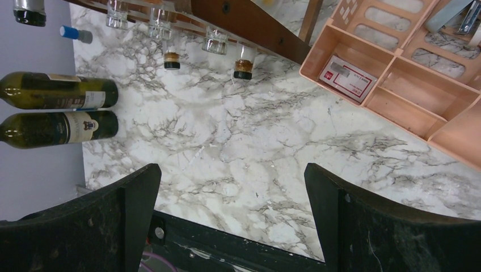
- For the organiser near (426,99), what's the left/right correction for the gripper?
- 0.233 meters to the right
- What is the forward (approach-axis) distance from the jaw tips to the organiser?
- 0.146 meters
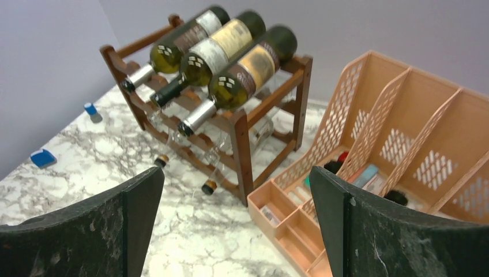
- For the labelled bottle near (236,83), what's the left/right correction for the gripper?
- 0.009 meters to the left
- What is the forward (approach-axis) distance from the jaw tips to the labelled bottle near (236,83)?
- 0.257 meters
